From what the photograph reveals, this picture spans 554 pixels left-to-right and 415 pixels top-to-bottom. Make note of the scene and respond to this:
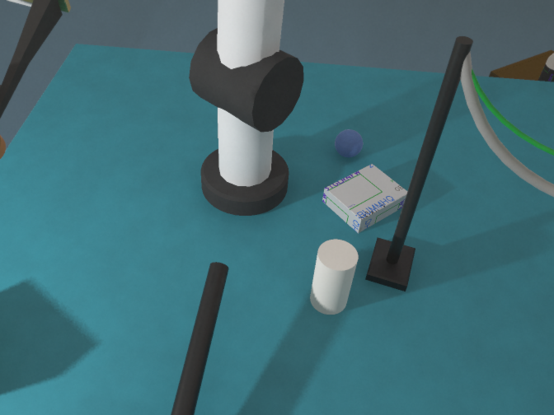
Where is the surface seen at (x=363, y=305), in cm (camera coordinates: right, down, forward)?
(10.4, 11.8, 66.2)

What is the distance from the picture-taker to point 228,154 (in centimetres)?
71.2

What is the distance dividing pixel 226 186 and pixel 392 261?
240mm

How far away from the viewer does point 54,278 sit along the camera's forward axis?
2.172 feet

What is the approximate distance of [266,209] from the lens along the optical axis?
0.75 metres

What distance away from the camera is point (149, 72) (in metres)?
0.99

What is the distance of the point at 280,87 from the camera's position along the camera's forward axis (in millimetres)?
637

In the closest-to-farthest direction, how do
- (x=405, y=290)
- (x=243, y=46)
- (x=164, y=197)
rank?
(x=243, y=46) → (x=405, y=290) → (x=164, y=197)

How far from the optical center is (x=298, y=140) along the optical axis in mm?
876

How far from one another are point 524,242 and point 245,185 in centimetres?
38.4

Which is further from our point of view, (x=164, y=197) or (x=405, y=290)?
(x=164, y=197)

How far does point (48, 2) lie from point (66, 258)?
1.170ft

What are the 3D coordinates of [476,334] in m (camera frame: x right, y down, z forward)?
(0.232, 0.148, 0.643)

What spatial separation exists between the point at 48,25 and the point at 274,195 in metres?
0.38

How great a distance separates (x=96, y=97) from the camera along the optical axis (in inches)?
36.53

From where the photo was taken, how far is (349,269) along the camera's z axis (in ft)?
1.95
